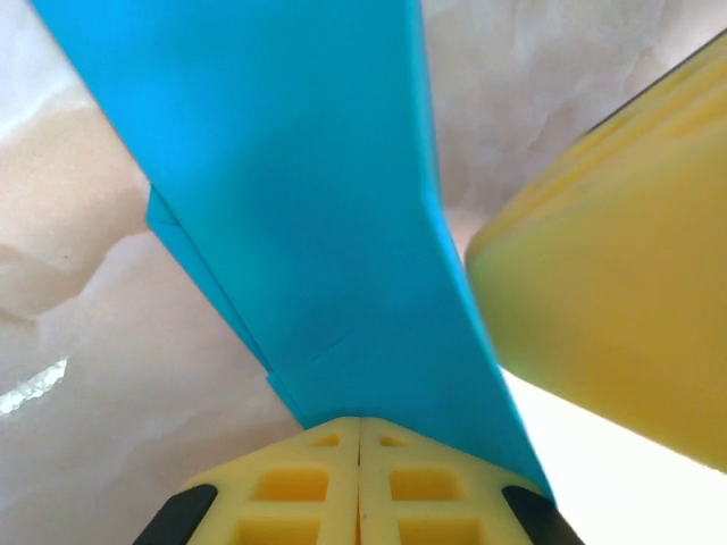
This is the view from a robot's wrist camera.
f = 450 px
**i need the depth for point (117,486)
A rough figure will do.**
That's 3 in.

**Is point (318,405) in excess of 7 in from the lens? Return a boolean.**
False

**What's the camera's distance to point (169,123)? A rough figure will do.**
I'd estimate 3 in.

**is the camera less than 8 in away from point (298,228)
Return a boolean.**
True

